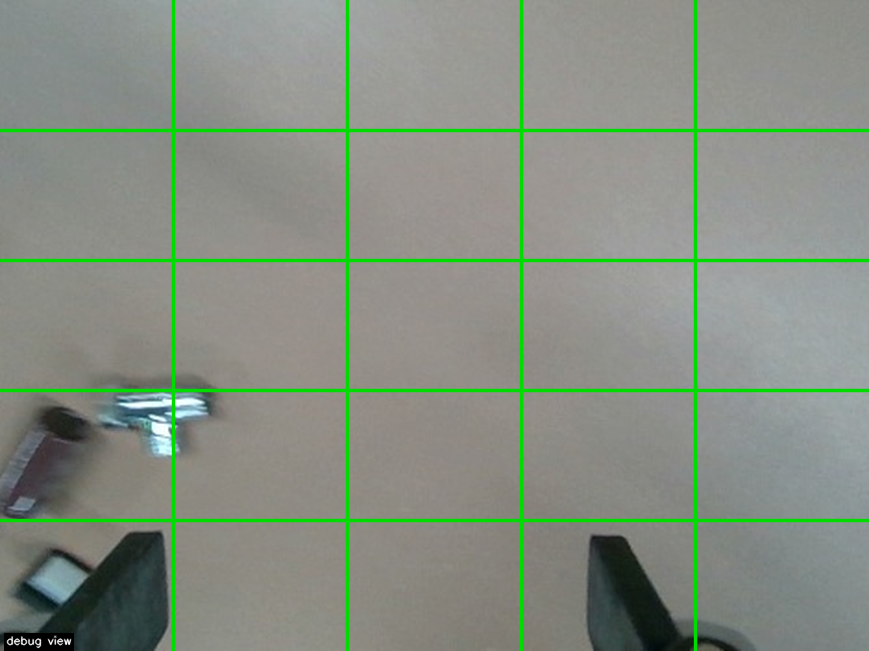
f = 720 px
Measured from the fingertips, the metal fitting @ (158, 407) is 26 cm away.
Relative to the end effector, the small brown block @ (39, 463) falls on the left.
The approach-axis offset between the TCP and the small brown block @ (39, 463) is 22 cm.
